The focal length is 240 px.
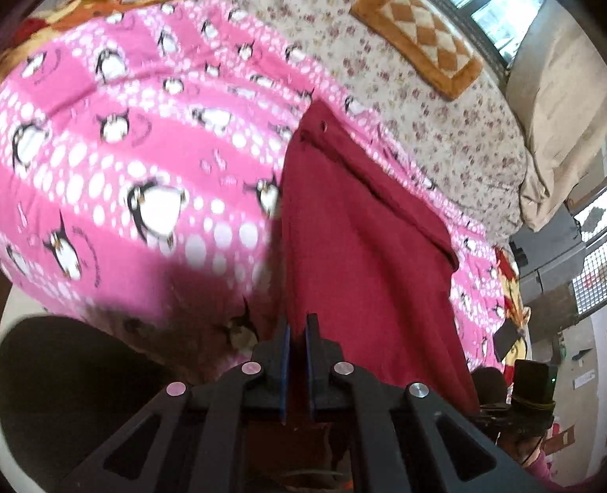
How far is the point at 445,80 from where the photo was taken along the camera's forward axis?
0.485m

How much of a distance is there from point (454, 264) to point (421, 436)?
0.437m

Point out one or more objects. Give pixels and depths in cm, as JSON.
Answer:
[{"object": "pink blanket", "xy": [114, 151], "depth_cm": 15.8}]

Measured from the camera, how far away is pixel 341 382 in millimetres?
70

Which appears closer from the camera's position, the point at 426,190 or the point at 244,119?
the point at 244,119

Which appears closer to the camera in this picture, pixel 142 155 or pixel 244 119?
pixel 142 155

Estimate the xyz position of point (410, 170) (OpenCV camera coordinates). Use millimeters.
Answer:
(291, -210, 596)

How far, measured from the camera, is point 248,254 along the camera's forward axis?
205 mm

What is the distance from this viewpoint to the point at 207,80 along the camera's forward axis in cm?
31.8

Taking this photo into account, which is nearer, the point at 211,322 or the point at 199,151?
the point at 211,322

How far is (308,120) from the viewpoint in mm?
339

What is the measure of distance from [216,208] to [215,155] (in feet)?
0.212

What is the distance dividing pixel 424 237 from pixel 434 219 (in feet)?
0.322

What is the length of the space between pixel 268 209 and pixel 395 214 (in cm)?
21.1

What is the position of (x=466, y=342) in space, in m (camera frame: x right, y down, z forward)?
(0.329, 0.188, 0.377)

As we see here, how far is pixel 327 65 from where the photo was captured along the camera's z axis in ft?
1.563

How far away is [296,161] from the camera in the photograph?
277 millimetres

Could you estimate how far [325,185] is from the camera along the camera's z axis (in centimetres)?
28.5
